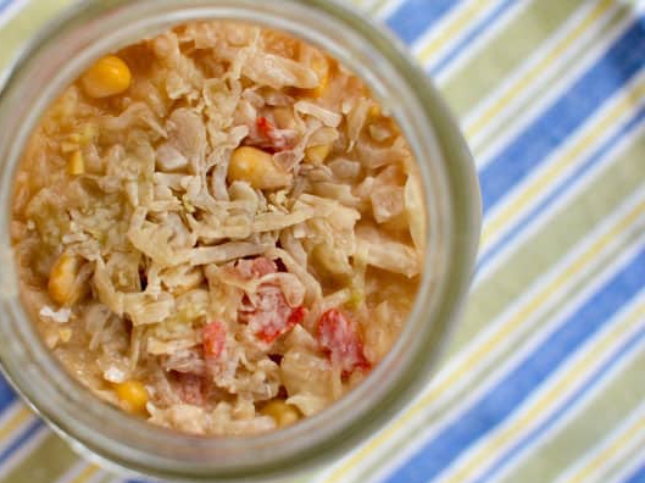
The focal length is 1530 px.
**What's your best estimate of how long the corn kernel at (257, 170) is?**
1.1 cm

**camera to the corn kernel at (257, 170) distance pls**
25.9 cm

